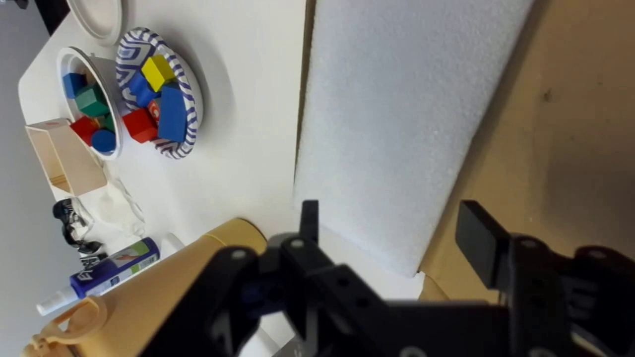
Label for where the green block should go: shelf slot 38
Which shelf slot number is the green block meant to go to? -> The green block should go to shelf slot 38.
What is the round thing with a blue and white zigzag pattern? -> A patterned bowl
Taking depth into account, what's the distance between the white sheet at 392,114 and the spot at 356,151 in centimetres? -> 4.1 centimetres
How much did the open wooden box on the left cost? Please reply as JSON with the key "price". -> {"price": "can't tell from the photo"}
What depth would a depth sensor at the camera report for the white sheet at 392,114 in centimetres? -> 24.4 centimetres
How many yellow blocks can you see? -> One
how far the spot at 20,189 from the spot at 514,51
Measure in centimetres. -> 166.5 centimetres
